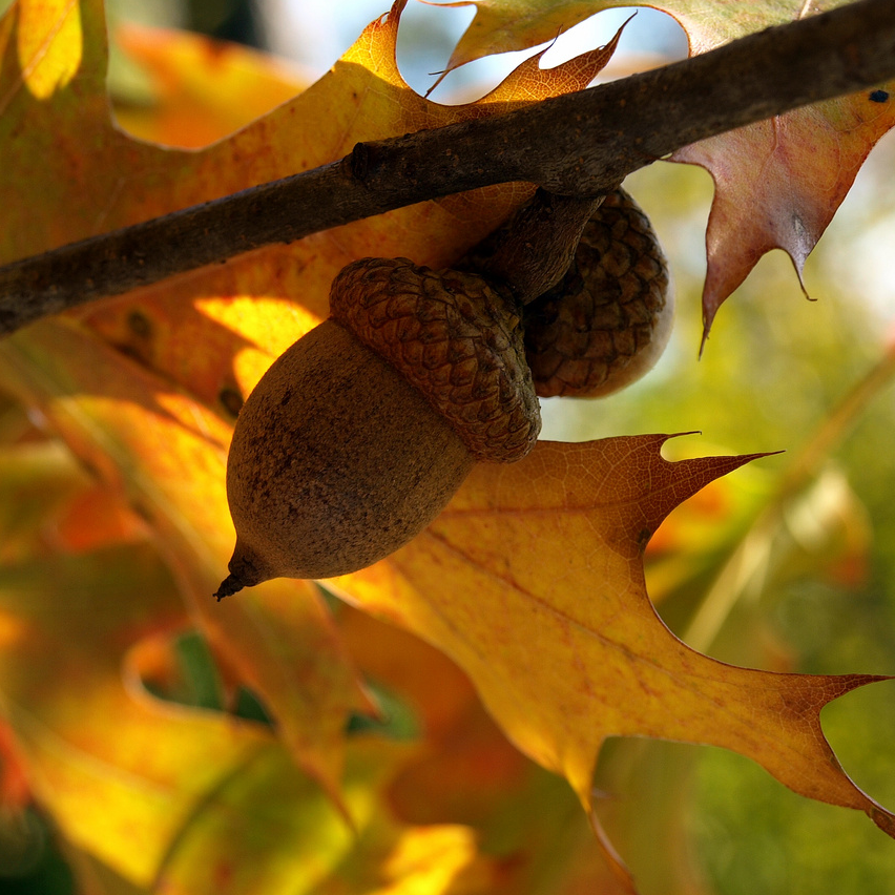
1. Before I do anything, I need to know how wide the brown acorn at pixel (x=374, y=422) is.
Close to 1.3 cm.
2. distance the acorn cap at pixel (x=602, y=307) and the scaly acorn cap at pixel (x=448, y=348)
My estimate is 1.3 cm.
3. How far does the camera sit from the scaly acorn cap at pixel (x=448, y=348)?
I'd estimate 9.7 cm.
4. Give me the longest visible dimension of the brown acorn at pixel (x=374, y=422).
It comes to about 2.5 cm.
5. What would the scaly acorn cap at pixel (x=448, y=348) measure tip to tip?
I'd guess 1.5 cm.
